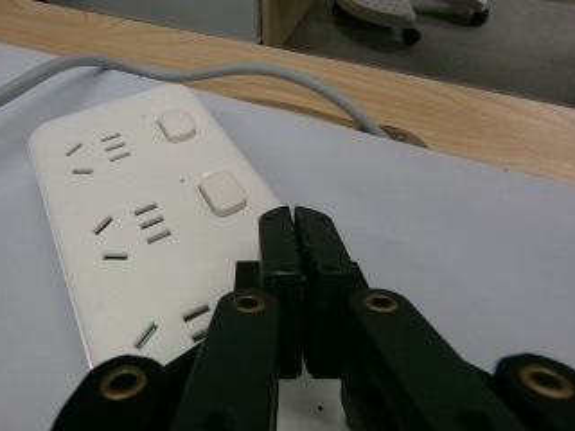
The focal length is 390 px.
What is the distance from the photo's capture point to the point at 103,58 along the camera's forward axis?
22.6cm

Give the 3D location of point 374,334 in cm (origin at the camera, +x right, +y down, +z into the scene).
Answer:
(1.3, 1.9, 6.2)

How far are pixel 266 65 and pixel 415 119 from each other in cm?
9.7

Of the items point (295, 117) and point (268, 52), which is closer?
point (295, 117)

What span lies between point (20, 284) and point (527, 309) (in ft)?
0.60

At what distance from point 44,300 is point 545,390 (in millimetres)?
146

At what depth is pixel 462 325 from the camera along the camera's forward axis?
0.14 m

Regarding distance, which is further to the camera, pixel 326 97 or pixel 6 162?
pixel 326 97

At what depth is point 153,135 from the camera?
0.15 meters

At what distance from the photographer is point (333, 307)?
0.244 feet

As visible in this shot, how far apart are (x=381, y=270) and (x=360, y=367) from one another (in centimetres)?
8.7

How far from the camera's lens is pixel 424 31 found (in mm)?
1624

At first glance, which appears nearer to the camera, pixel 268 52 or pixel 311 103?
pixel 311 103

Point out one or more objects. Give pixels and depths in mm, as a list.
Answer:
- white button [221, 196]: 127 mm
- white power strip [150, 236]: 119 mm

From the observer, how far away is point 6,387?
11.5 cm

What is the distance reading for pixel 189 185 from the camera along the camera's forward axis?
13.3 centimetres

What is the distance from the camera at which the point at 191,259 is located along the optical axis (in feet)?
0.38

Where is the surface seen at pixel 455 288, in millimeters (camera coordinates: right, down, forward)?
(61, 26, 147)
